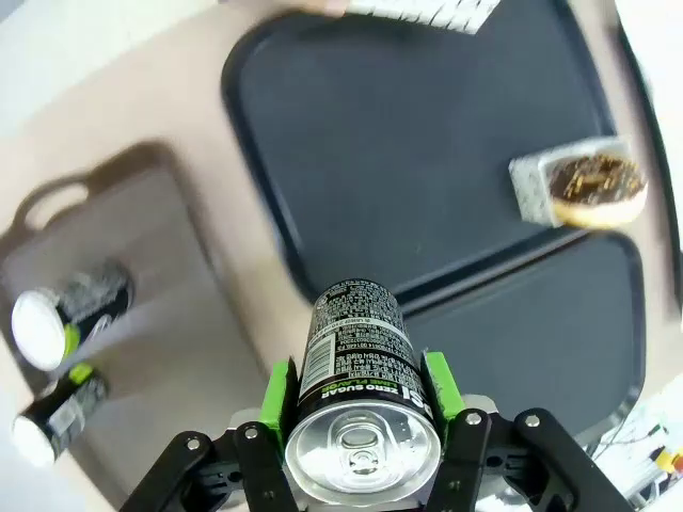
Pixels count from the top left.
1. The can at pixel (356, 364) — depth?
Around 12.4 cm
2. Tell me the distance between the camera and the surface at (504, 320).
Around 34.3 cm
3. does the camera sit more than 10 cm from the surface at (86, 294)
Yep
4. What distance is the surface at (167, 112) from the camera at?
Around 29.0 cm
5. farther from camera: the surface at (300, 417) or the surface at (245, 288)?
The surface at (245, 288)
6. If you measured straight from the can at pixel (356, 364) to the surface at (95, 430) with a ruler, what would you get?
Around 39.9 cm
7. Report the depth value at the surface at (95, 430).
Around 35.1 cm
